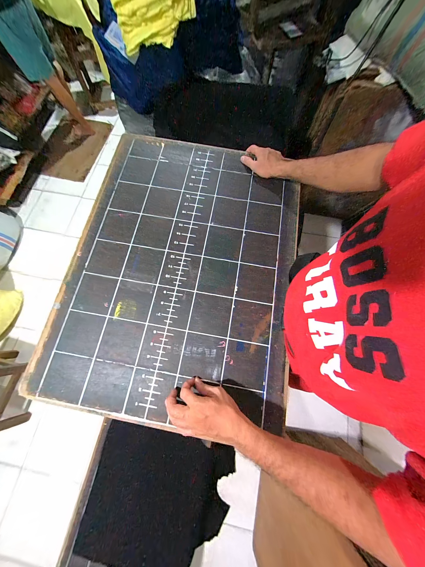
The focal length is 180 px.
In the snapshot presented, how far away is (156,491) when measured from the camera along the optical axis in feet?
3.516

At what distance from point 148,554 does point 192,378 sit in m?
1.318

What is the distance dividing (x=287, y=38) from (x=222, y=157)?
118.3 cm

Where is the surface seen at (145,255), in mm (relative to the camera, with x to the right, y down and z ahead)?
(-182, -77, 491)

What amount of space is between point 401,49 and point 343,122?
0.866ft

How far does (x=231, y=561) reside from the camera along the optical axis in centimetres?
106.7

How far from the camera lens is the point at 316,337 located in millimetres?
312

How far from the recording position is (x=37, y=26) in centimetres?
142.0

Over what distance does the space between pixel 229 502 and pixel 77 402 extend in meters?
1.324

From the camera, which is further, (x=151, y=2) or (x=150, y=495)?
(x=150, y=495)

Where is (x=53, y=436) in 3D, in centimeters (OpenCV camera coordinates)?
(-110.2, 105.7, 124.6)

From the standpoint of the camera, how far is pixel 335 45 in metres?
0.871

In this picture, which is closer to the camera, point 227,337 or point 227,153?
point 227,337

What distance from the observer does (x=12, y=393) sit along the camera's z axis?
1139 mm

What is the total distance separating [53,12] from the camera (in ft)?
4.423

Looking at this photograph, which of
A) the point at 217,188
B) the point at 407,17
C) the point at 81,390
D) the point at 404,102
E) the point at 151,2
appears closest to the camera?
the point at 81,390

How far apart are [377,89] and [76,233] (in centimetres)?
217.7

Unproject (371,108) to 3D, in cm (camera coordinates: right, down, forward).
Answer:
(82.8, -90.9, 93.7)

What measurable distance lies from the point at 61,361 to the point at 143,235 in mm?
363

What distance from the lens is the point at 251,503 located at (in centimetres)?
108.9

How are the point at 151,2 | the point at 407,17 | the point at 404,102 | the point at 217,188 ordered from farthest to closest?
the point at 404,102
the point at 151,2
the point at 407,17
the point at 217,188

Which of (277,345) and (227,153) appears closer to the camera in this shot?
(277,345)

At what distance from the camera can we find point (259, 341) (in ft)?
1.418
